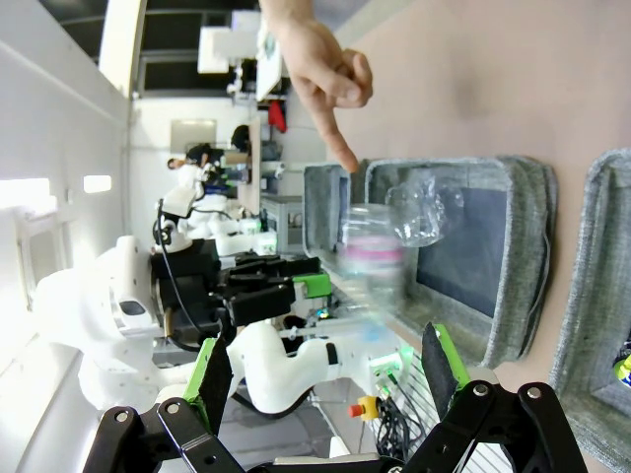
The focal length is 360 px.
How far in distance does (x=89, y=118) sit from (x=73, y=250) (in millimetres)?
1533

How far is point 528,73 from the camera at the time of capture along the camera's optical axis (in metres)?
0.317

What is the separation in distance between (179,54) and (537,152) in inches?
252.61

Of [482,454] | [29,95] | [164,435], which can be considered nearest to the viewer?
[164,435]

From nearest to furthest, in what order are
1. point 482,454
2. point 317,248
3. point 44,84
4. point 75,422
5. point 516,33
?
point 516,33 < point 482,454 < point 317,248 < point 44,84 < point 75,422

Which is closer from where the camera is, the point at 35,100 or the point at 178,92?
the point at 35,100

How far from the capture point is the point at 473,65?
0.402 meters

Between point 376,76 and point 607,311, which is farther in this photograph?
point 376,76

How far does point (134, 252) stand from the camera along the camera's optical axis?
30.7cm

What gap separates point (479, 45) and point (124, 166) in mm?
5769

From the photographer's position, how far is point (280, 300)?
0.351 metres

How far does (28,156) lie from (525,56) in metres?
3.056

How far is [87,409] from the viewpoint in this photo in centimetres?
283.7

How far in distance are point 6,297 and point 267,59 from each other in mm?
2270

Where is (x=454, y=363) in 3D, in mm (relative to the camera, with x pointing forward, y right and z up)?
(117, 50, -42)

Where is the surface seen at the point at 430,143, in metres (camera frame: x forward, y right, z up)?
(0.517, 0.179, 0.155)

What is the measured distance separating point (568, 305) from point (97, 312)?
43.2 cm

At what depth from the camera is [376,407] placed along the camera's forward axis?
963 mm

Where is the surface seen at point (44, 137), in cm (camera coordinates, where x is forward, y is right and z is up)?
(234.3, -226.4, 90.6)

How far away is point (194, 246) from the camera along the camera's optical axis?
36.4 cm

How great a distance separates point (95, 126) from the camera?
3582 millimetres

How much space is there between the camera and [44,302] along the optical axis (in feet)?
1.071

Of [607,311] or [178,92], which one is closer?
[607,311]
